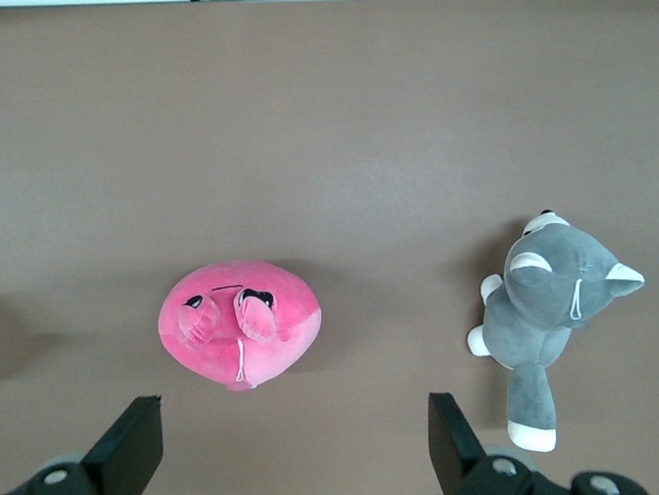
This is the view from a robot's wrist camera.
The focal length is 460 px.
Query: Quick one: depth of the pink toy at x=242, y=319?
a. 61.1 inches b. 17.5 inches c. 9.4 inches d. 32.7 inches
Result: b. 17.5 inches
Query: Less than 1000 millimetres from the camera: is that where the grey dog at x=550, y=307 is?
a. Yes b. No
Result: a. Yes
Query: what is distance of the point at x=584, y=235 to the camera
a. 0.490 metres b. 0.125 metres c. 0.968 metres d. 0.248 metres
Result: a. 0.490 metres
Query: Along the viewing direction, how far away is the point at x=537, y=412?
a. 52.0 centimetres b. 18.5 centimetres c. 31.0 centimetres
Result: a. 52.0 centimetres
